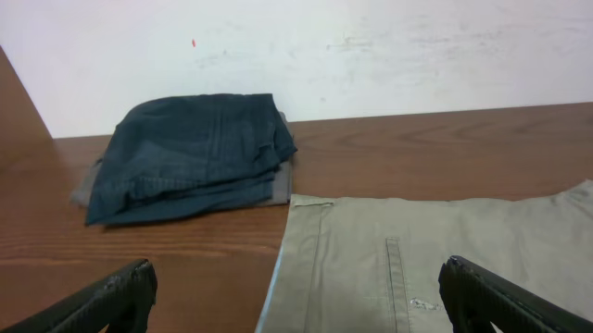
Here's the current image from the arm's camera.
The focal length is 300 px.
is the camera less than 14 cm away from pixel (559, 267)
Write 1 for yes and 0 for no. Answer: 0
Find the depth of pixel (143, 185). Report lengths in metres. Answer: 0.361 m
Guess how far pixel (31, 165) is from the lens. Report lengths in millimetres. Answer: 538 mm
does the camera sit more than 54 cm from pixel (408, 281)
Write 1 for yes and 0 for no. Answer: 0
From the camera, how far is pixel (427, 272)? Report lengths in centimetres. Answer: 28.7 cm
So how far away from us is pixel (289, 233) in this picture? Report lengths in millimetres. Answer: 345 mm
